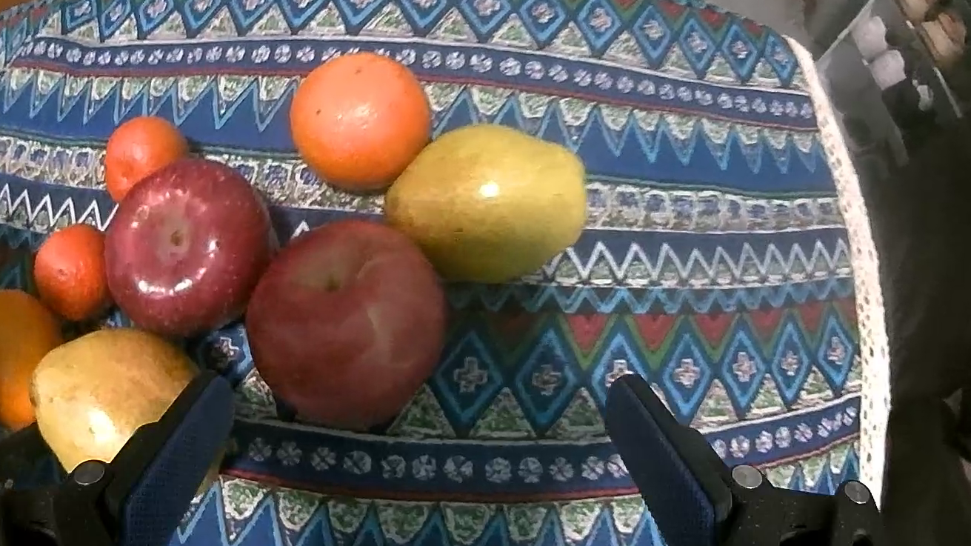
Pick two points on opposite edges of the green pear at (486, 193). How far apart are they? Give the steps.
Real size ≈ 6.4 cm
Endpoints: (434, 140), (551, 259)
Apparent size = sqrt((551 - 434)^2 + (259 - 140)^2) = 167 px
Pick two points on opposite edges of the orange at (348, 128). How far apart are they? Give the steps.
Real size ≈ 5.8 cm
Endpoints: (311, 169), (406, 67)
Apparent size = sqrt((406 - 311)^2 + (169 - 67)^2) = 139 px
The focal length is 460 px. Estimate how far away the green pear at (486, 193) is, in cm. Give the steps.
Depth = focal length * real size / apparent size = 460 * 6.4 / 167 = 17.6 cm
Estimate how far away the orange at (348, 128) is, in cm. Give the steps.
Depth = focal length * real size / apparent size = 460 * 5.8 / 139 = 19.2 cm
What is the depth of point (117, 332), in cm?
13.7
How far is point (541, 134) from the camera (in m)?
0.229
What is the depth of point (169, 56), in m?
0.233
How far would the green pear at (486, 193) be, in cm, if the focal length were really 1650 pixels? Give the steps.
Depth = focal length * real size / apparent size = 1650 * 6.4 / 167 = 63.2 cm
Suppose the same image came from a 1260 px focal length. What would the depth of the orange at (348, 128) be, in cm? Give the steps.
Depth = focal length * real size / apparent size = 1260 * 5.8 / 139 = 52.6 cm
